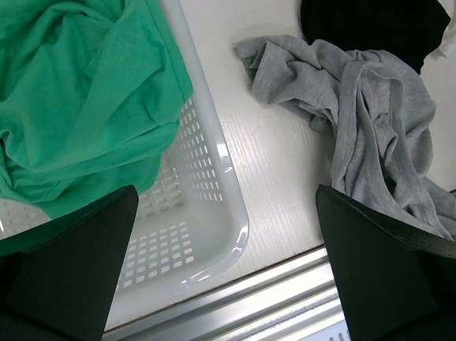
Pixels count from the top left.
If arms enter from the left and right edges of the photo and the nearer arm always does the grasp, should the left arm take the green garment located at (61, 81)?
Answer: yes
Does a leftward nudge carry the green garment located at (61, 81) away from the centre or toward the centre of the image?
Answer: away from the centre
